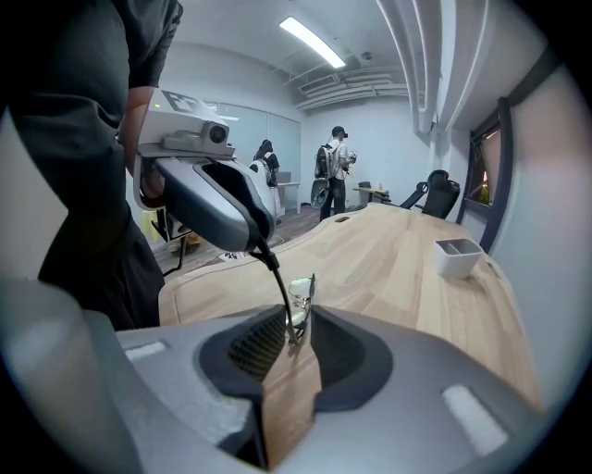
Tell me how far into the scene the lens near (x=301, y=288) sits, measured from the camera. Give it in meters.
0.257 m.
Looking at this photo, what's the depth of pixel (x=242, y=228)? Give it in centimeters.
7.5 cm.
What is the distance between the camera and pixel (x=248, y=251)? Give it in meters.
0.082 m.
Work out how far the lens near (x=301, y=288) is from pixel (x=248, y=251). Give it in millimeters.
201 mm.
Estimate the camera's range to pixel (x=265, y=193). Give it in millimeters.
108 mm.
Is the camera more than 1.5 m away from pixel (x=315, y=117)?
Yes.
